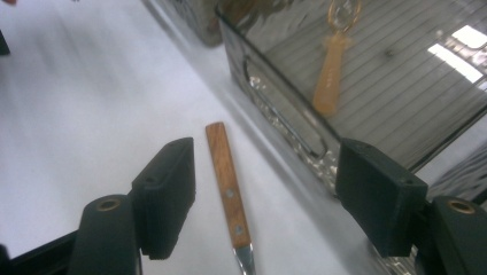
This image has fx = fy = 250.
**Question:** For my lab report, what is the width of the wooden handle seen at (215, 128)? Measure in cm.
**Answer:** 1.4 cm

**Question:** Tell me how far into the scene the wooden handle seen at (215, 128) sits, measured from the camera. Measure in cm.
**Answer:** 20.7 cm

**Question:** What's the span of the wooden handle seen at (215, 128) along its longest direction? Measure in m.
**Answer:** 0.096 m

